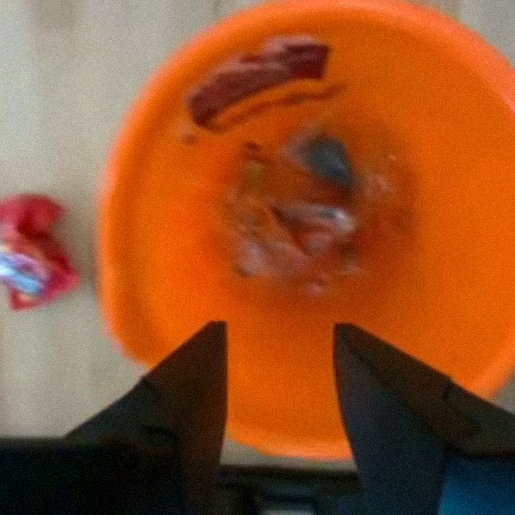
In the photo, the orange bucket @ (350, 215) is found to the right of the gripper.
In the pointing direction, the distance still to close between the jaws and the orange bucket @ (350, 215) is 154 millimeters.
